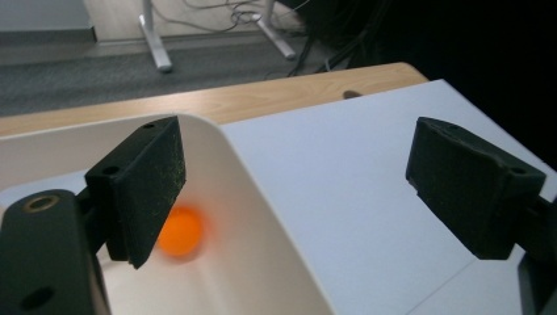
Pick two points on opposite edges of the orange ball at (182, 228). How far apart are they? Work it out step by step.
True size ≈ 4.4 cm
Endpoints: (171, 254), (192, 210)
Apparent size = √((192 − 171)² + (254 − 210)²) = 49 px
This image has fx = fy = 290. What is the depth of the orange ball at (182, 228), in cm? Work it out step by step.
Distance from the camera = focal length × true size / apparent size = 290 × 4.4 / 49 = 26.0 cm
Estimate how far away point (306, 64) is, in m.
1.87
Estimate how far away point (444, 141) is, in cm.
8.4
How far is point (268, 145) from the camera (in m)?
0.39
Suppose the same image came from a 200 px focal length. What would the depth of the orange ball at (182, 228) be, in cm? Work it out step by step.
Distance from the camera = focal length × true size / apparent size = 200 × 4.4 / 49 = 18.0 cm
